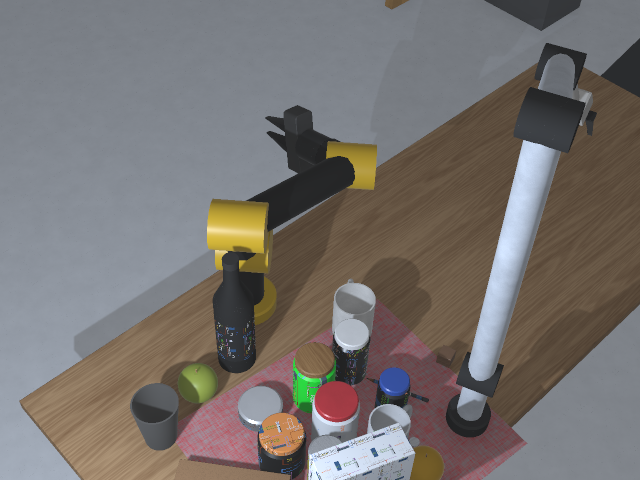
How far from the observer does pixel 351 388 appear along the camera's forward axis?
1553 mm

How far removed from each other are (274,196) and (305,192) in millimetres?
73

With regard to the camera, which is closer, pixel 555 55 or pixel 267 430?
pixel 555 55

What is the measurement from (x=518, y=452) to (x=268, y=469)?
1.050m

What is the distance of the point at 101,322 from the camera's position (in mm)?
2629

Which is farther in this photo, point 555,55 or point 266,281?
point 266,281

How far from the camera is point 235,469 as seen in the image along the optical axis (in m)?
1.550

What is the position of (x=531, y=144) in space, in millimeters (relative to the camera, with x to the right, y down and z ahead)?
(257, -116, 1063)

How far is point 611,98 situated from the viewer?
236.6cm

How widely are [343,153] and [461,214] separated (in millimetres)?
412

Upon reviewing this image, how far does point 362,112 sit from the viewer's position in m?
3.337

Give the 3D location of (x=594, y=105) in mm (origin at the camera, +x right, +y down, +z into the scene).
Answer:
(736, -360, 2343)

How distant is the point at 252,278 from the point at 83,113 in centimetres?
180.6

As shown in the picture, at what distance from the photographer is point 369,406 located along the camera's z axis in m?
1.690

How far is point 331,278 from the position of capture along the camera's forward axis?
1.906 meters

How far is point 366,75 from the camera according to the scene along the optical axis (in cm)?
349.5

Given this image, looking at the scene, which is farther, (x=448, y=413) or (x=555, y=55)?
(x=448, y=413)
